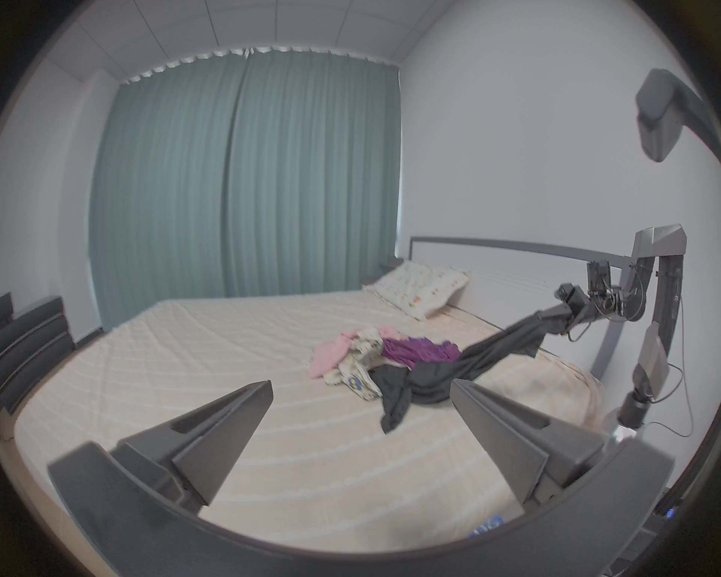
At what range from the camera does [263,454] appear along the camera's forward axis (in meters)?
0.294

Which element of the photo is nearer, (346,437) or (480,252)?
(346,437)

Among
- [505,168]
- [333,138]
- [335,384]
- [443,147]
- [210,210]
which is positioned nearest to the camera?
[335,384]

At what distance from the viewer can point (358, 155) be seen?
1.603 meters

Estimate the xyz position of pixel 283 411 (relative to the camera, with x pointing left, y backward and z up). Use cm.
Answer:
(19.0, -41.8, -30.6)

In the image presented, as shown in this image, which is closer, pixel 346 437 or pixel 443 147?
pixel 346 437

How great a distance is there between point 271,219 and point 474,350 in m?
1.685

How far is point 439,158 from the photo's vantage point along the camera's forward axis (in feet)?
3.919

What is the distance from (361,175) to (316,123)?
652 mm

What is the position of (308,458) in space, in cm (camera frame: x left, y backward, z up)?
(10.2, -30.5, -33.8)

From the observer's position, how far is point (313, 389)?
0.506 m

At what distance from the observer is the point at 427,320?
0.998 metres

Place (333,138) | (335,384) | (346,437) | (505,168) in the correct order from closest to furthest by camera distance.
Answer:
(346,437) < (335,384) < (505,168) < (333,138)

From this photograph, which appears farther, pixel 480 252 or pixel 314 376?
pixel 480 252

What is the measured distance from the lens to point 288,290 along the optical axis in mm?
1716

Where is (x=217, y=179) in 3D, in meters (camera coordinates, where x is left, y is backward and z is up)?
(1.193, -1.283, 0.915)

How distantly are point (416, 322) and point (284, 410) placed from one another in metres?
0.742

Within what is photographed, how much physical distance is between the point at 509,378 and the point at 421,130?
184.3cm

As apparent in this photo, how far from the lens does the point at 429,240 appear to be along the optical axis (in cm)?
137.6

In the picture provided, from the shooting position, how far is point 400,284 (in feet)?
4.357

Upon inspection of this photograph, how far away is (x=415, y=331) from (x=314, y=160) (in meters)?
1.607

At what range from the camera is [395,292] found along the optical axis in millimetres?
1279

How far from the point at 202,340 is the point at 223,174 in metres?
1.415
